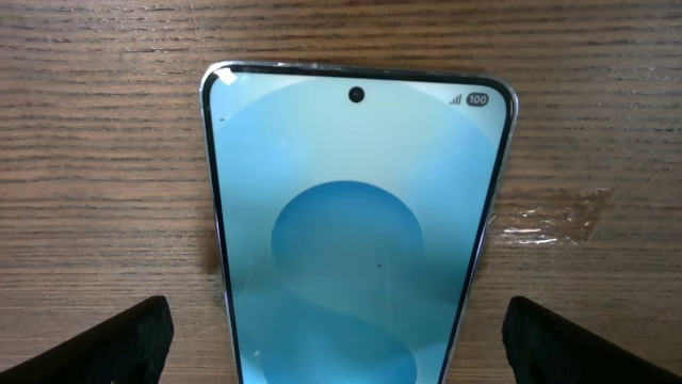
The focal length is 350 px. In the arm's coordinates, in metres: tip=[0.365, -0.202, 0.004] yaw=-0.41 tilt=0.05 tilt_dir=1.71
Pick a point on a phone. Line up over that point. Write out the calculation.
Phone: pixel (357, 235)
Where the gripper would land: (339, 299)
Error right in the image ≈ 0.004 m
Error up in the image ≈ 0.023 m
Image right, in the arm's axes = (cos(yaw), sin(yaw)) = (cos(-0.41), sin(-0.41)) = (0.917, -0.399)
Image up, in the arm's axes = (-sin(yaw), cos(yaw)) = (0.399, 0.917)
Move = error right × image right + error up × image up = 0.004 × (0.917, -0.399) + 0.023 × (0.399, 0.917) = (0.013, 0.019) m
Goal = tip + move = (0.365, -0.202) + (0.013, 0.019) = (0.378, -0.183) m
Distance to move = √(0.013² + 0.019²) = 0.023 m
Lined up to begin with (within 0.02 m)? 0.023 ≥ 0.02, so no
